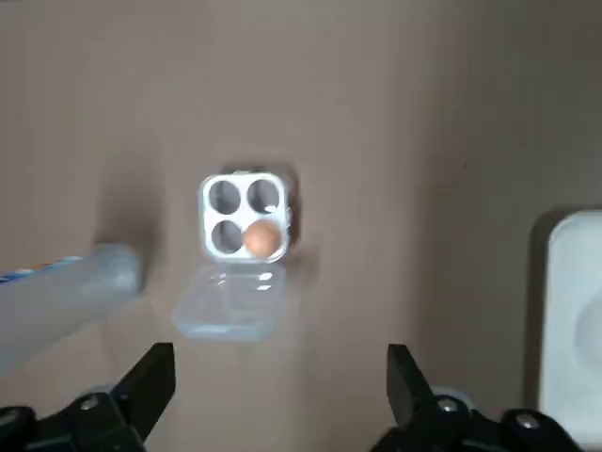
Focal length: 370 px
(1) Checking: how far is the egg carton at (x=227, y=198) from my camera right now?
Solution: 43.5 centimetres
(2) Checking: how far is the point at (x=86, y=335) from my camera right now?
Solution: 52.0 centimetres
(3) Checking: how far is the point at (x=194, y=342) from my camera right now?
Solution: 49.3 centimetres
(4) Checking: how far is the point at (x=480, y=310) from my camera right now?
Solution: 42.4 centimetres
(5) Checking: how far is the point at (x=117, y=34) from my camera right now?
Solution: 44.7 centimetres
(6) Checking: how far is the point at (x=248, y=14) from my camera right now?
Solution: 41.8 centimetres
